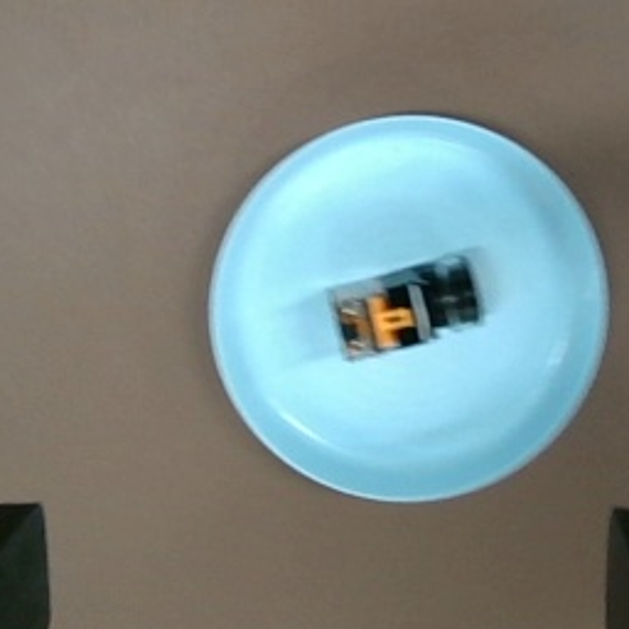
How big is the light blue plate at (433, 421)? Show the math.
Real size ≈ 18.8 cm
Edges: (210, 308), (605, 308)
Apparent size = 605 − 210 = 395 px
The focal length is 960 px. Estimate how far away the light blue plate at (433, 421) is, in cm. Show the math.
Depth = focal length × real size ÷ apparent size = 960 × 18.8 ÷ 395 = 45.7 cm
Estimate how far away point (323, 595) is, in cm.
48.3
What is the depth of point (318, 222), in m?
0.45
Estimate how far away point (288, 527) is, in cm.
47.7
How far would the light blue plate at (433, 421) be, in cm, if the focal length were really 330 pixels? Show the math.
Depth = focal length × real size ÷ apparent size = 330 × 18.8 ÷ 395 = 15.7 cm
